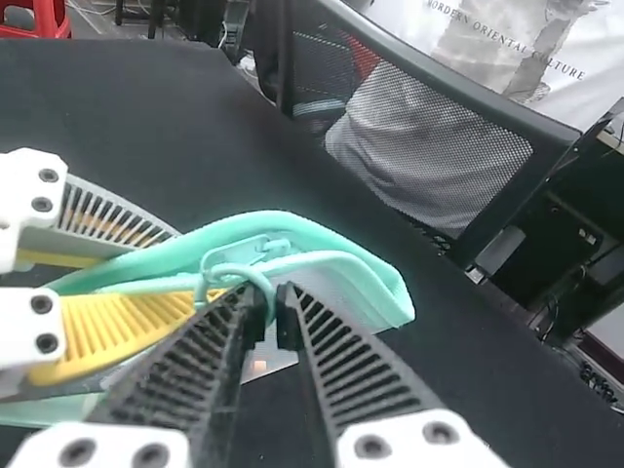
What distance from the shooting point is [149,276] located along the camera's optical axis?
15.3 centimetres

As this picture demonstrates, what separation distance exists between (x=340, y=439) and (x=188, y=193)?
37.2 centimetres

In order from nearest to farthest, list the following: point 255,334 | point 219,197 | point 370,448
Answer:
point 370,448 < point 255,334 < point 219,197

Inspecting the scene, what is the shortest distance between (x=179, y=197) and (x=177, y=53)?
27.0cm

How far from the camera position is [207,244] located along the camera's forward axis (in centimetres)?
15.1

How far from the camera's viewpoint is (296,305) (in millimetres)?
119

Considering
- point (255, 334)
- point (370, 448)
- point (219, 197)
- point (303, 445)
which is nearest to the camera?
point (370, 448)

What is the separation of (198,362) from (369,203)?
41.3 centimetres

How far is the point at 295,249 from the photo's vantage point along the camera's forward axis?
162 mm

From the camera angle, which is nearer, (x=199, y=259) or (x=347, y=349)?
(x=347, y=349)

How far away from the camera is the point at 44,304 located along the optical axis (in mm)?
116

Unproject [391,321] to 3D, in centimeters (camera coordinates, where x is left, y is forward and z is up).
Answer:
(-2.9, 19.4, -3.8)

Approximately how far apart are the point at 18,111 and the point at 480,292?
0.483 m

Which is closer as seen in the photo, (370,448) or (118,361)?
(370,448)

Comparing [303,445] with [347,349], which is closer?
[347,349]

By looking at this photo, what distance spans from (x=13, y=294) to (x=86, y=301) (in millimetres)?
20

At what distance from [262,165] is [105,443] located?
1.397 feet

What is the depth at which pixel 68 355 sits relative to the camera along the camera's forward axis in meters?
0.117

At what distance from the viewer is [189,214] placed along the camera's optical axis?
0.398m

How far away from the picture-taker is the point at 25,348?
10.5 cm

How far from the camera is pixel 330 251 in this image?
0.530ft

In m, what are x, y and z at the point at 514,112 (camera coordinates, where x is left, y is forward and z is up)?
(-0.194, 0.453, 0.125)

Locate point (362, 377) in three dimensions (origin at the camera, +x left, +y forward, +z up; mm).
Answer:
(-8, 92, -30)
